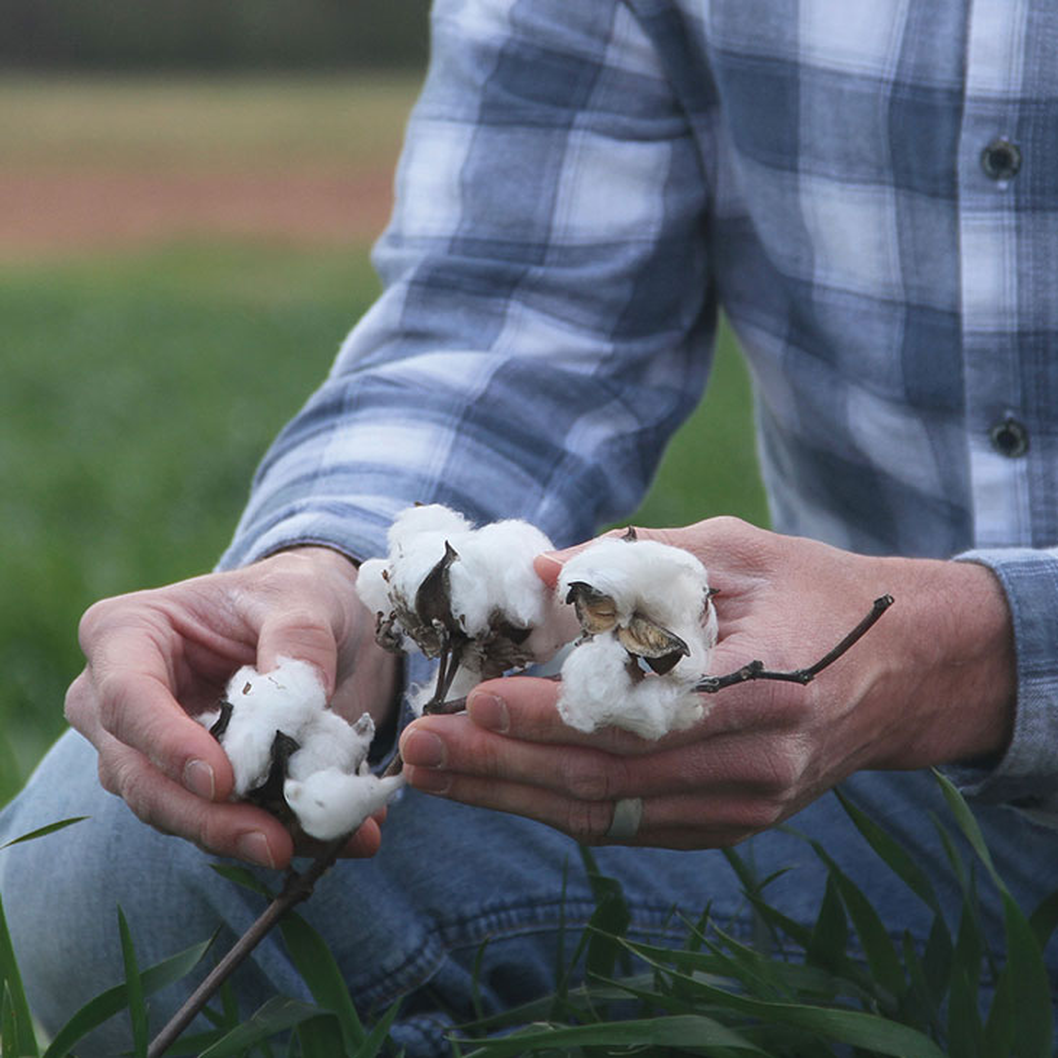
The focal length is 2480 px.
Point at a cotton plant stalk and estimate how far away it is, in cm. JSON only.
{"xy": [473, 644], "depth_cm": 70.0}
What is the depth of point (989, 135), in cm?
86.7
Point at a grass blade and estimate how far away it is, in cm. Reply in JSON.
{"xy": [815, 1018], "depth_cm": 73.3}
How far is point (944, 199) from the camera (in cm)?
89.8
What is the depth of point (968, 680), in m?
0.765
